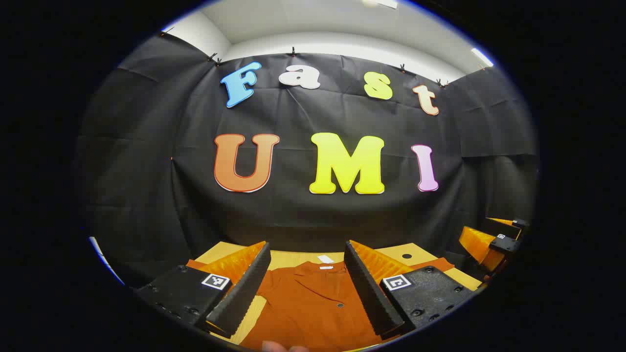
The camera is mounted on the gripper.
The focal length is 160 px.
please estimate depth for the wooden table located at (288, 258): 62.0 centimetres
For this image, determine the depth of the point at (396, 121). 68.4 centimetres
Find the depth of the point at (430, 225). 68.4 centimetres
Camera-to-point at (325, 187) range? 65.3 centimetres
